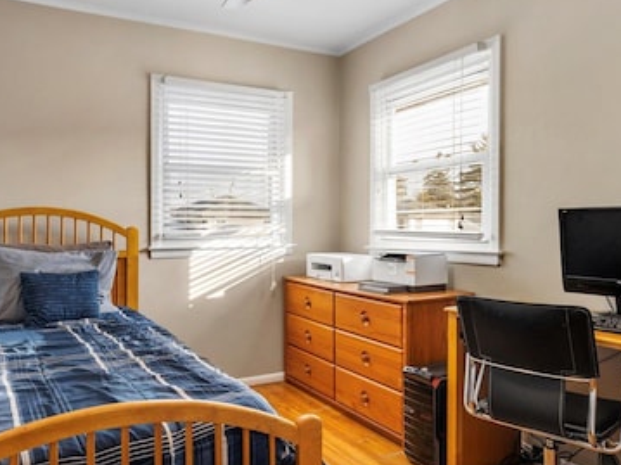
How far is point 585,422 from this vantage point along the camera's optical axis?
1.99 metres

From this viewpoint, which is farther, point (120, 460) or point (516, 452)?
point (516, 452)

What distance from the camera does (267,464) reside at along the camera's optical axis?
4.43 ft

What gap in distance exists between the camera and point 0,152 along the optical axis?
302 cm

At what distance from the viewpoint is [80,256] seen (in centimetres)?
289

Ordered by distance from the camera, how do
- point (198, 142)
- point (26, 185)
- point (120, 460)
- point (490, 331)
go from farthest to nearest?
point (198, 142)
point (26, 185)
point (490, 331)
point (120, 460)

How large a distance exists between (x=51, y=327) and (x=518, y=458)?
7.76ft

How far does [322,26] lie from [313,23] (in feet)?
0.30

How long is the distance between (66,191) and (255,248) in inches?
53.2

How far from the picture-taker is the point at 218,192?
3.76 metres

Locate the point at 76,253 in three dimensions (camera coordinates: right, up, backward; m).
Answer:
(-1.32, -0.12, -2.92)

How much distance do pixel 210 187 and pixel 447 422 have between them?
7.02 feet

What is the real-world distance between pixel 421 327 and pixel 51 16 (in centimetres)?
285

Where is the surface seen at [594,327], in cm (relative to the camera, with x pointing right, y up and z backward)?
(99, -34, -200)

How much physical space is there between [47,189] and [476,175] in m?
2.53

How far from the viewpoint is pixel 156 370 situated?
5.81 feet

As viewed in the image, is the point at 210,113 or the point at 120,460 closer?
the point at 120,460

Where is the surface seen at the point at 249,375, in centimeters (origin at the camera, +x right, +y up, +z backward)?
(-45, -105, -387)

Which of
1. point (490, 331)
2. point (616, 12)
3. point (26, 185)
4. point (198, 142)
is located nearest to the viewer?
point (490, 331)

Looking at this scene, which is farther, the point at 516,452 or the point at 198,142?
the point at 198,142

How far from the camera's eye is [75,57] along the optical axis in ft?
10.7

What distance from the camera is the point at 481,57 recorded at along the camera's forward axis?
10.3ft

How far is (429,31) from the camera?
3.47m
